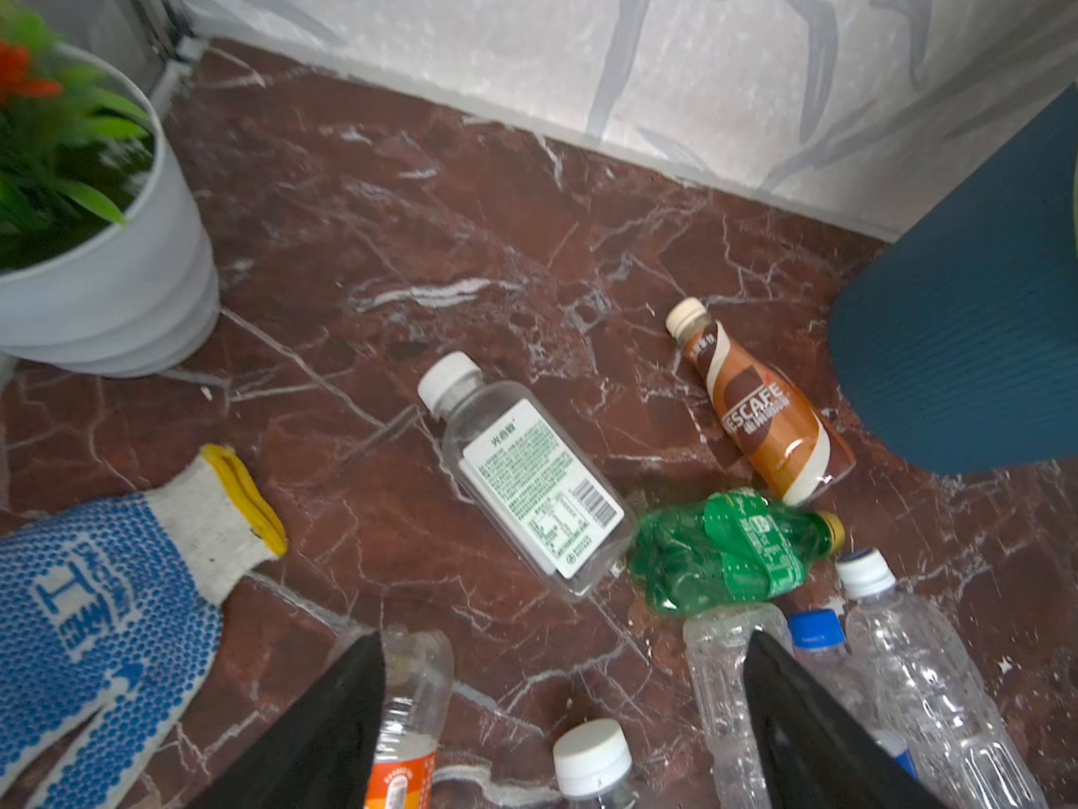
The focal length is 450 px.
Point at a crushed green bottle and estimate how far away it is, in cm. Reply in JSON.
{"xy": [730, 549], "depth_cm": 29.6}
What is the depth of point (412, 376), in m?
0.32
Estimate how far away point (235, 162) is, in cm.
34.3
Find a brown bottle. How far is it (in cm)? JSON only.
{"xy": [770, 416], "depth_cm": 32.1}
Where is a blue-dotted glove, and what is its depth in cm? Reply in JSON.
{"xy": [69, 621], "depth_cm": 22.5}
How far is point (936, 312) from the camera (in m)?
0.34
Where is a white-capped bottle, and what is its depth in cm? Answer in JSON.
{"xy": [514, 459], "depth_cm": 27.6}
